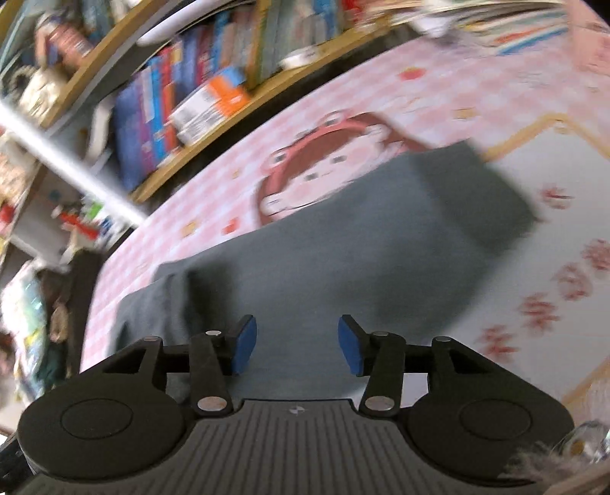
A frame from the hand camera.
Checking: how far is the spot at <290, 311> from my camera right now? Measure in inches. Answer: 8.6 in.
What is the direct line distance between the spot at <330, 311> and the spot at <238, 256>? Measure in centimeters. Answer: 11.2 cm.
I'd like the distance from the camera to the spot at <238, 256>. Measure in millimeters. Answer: 270 mm.
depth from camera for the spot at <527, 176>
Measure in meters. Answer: 0.171 m.
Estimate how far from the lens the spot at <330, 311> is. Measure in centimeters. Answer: 20.1 cm.
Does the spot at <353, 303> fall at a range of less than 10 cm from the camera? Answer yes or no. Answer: No.
